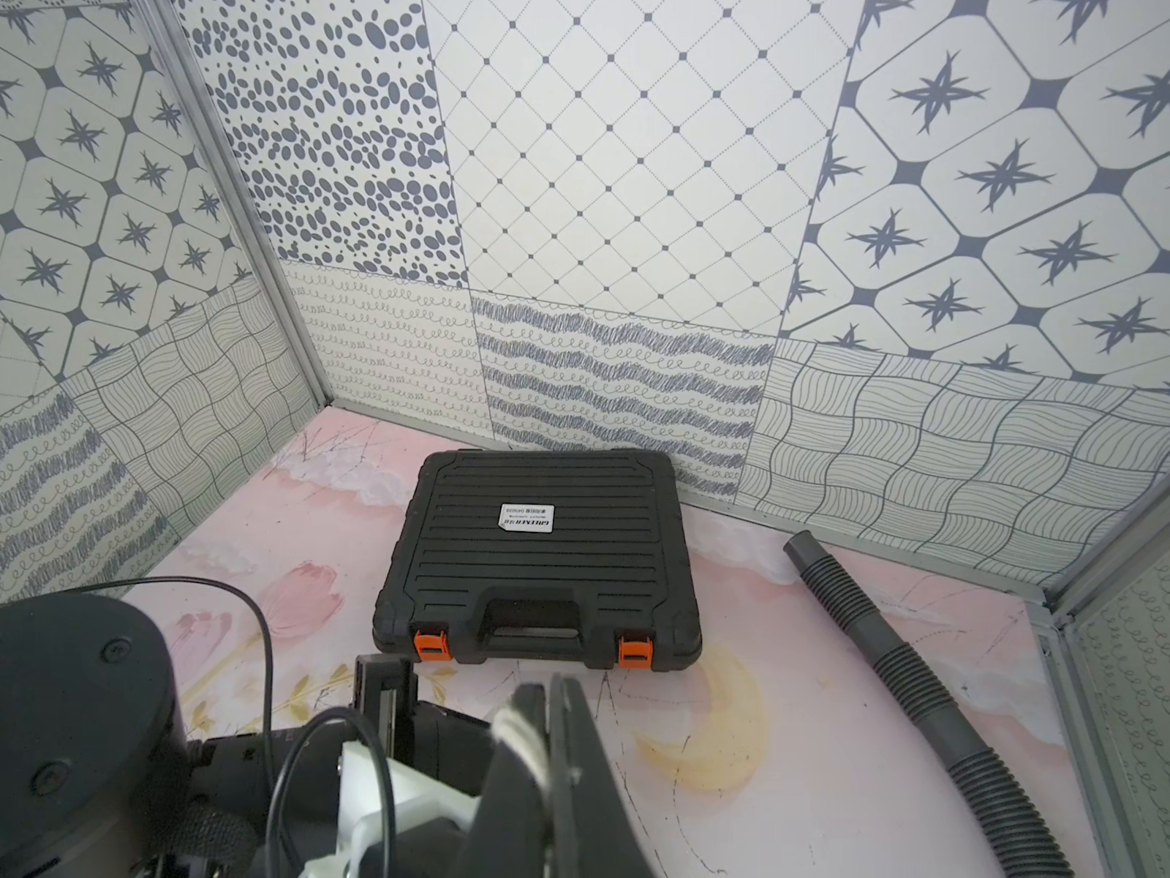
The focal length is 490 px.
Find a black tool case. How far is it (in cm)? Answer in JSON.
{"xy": [540, 561], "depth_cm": 59.0}
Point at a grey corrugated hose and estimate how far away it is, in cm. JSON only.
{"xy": [912, 667], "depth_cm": 50.9}
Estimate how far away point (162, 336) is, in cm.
72.4
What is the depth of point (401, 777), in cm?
14.7
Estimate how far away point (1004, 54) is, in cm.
37.1
